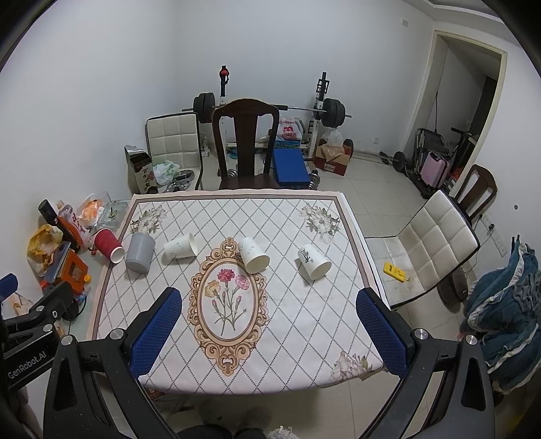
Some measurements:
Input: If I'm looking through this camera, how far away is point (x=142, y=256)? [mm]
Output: The depth is 514 millimeters.
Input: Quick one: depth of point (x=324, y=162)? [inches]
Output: 85.7 inches, roughly.
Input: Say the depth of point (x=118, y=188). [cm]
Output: Estimated at 95.9 centimeters.
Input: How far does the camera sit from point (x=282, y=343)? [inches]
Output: Somewhere near 18.0 inches.
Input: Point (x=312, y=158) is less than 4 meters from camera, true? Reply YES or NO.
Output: YES.
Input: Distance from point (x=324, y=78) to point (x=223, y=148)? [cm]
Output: I get 131.9 centimeters.
